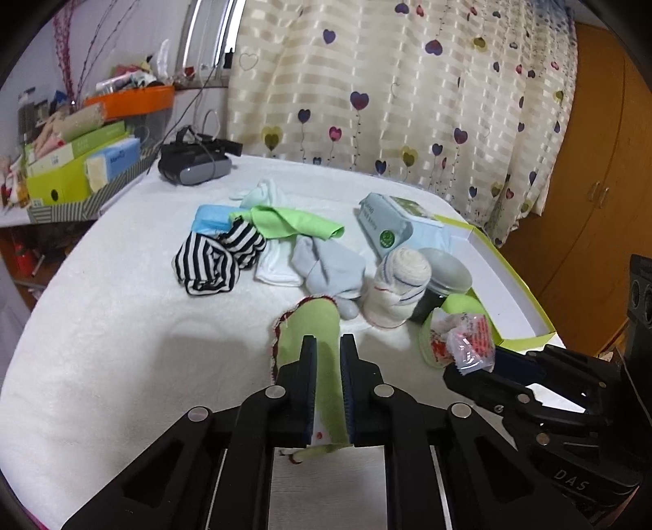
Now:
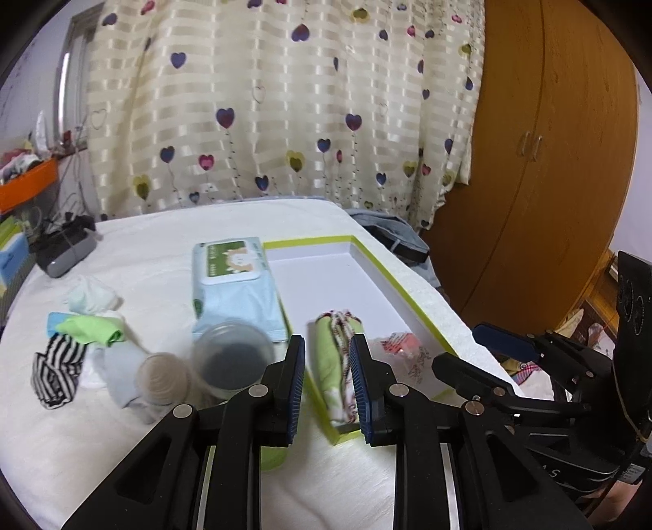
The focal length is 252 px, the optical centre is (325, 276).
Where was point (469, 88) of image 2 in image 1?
[556, 130]
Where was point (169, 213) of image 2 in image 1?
[309, 165]
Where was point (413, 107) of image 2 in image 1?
[509, 136]
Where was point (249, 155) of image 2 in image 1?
[376, 139]
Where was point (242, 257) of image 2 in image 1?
[424, 211]
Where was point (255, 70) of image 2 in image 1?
[396, 68]
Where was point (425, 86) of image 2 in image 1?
[521, 120]
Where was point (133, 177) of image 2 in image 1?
[264, 126]
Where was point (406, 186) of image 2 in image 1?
[489, 204]
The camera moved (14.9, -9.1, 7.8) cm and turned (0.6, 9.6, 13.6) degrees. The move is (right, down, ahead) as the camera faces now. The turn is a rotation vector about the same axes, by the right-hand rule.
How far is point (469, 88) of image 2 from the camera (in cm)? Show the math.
In image 1: (556, 130)
Lens distortion: too large to triangulate
Depth by eye ≈ 63.7 cm
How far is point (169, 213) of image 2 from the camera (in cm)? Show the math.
In image 1: (309, 165)
Lens distortion: too large to triangulate
Depth by eye ≈ 46.4 cm
